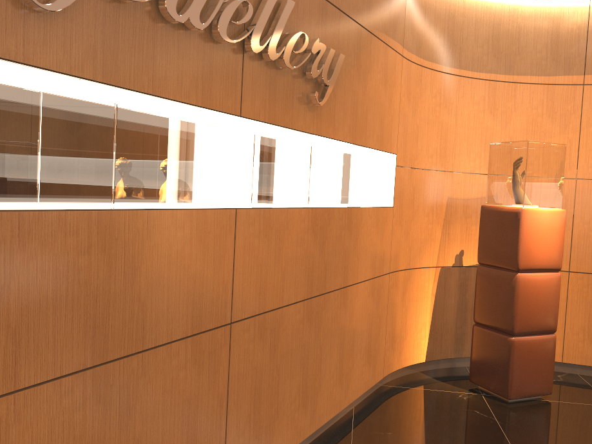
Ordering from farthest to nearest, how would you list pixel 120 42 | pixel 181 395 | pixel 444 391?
1. pixel 444 391
2. pixel 181 395
3. pixel 120 42

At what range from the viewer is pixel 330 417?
362cm

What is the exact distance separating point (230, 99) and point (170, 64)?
390 mm

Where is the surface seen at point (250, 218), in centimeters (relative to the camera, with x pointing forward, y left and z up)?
(263, 21, 2)

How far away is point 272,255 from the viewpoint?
9.29 ft

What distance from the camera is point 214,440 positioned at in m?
2.51

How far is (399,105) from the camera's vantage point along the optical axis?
436 centimetres

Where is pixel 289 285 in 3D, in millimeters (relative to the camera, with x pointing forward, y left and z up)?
(3014, 34, -336)

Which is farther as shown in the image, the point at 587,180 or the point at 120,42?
the point at 587,180

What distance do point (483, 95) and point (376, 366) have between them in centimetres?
256

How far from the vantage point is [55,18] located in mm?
1646

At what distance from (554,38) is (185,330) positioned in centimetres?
443

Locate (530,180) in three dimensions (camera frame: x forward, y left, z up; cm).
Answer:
(429, -176, 31)

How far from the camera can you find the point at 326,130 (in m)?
3.27

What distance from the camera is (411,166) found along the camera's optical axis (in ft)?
15.2

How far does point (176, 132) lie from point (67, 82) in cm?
51

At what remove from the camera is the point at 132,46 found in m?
1.91

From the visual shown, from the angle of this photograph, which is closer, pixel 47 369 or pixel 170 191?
pixel 47 369

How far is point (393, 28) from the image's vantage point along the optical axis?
13.5 feet

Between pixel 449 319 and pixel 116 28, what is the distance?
4078 millimetres

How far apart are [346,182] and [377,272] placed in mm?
902

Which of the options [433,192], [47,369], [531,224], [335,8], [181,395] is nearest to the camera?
[47,369]

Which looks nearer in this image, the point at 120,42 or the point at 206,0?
the point at 120,42
